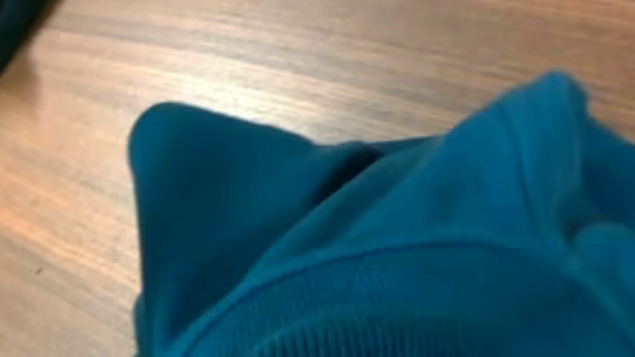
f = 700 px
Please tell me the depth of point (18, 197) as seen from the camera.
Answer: 0.424 metres
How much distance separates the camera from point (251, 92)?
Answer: 0.378 metres
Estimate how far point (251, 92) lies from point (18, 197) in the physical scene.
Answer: 0.172 metres
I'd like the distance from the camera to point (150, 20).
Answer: 0.420 metres
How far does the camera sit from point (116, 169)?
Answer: 0.399 metres
